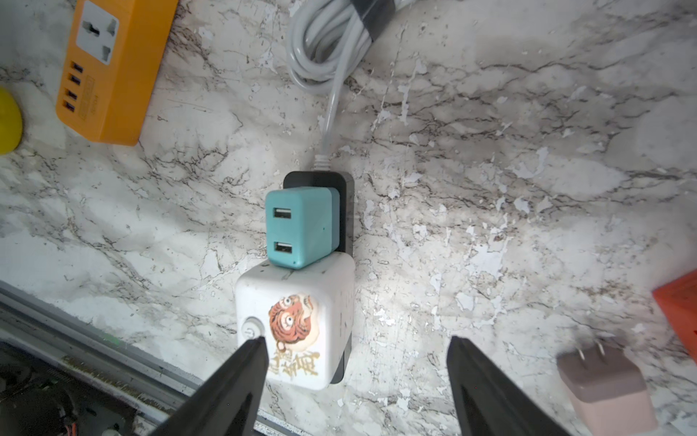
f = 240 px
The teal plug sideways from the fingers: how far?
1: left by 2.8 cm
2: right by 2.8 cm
1
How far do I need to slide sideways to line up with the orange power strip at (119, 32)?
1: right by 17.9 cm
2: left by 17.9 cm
2
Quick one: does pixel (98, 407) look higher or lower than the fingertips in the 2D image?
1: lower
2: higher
1
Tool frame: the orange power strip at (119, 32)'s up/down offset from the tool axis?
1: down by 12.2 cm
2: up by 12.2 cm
2
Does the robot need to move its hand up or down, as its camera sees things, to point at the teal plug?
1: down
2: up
2
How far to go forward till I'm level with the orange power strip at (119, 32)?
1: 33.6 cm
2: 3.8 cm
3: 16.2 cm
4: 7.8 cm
3
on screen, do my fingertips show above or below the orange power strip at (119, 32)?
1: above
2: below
2
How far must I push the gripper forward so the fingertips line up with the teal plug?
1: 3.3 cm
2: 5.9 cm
2
